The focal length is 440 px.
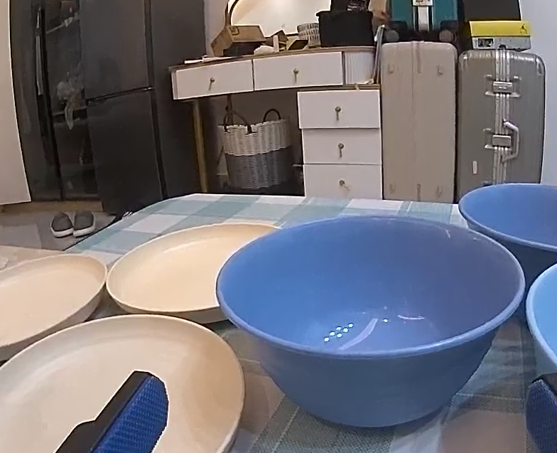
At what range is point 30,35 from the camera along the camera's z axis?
8.639 feet

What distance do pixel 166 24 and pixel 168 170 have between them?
83.6 cm

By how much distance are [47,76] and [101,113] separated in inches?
29.23

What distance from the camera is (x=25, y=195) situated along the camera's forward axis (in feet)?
10.149

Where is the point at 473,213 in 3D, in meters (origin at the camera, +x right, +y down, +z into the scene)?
(0.176, -0.013, 0.370)

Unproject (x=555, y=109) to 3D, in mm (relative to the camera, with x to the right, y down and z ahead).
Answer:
(1493, -676, 1989)

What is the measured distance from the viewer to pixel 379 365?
180 mm

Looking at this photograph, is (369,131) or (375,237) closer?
(375,237)

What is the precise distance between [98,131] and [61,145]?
0.555m

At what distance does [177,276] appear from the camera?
0.488m

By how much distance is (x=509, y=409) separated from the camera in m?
0.238

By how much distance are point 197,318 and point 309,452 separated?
17.2cm

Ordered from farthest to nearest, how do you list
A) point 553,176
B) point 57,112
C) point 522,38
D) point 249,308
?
point 57,112 > point 553,176 > point 522,38 > point 249,308

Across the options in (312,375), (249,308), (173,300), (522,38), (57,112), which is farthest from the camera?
(57,112)

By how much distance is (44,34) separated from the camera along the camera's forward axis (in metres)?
2.582

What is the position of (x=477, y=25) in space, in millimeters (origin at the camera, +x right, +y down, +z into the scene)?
(846, -919, 1654)

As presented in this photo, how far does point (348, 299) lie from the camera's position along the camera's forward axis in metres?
0.334

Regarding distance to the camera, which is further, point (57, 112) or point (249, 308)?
point (57, 112)

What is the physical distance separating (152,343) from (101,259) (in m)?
0.292

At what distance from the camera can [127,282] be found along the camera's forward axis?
467mm

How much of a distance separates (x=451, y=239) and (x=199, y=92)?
6.797 feet

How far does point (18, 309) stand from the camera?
447 millimetres

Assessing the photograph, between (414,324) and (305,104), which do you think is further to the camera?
(305,104)
